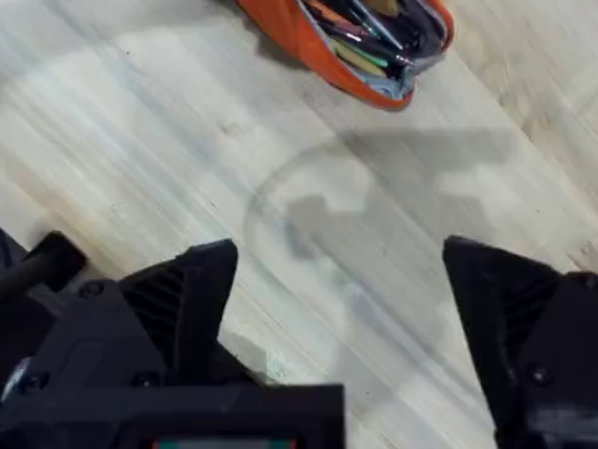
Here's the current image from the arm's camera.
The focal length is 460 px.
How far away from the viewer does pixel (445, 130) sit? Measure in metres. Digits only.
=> 0.434
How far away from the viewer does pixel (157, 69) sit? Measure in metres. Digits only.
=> 0.445
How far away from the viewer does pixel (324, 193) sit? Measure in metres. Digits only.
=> 0.459
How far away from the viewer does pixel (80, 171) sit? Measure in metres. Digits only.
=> 0.475
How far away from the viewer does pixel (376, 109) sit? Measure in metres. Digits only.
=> 0.435
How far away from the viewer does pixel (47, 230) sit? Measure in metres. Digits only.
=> 0.492
